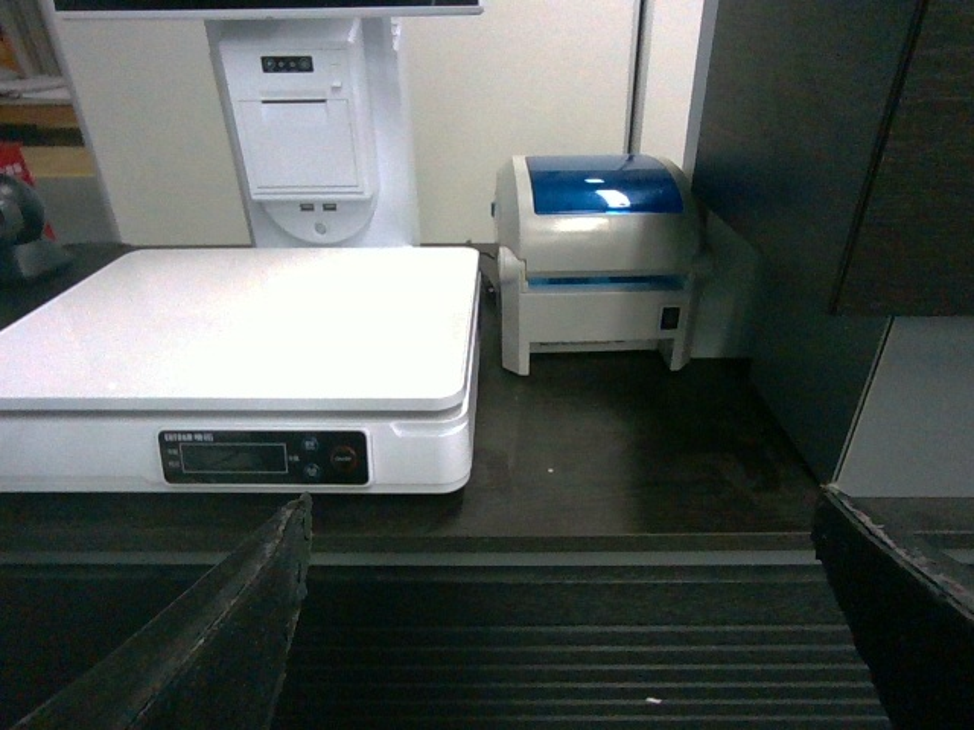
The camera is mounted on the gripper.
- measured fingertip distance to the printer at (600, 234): 42.8cm
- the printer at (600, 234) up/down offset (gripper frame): down: 8.1cm
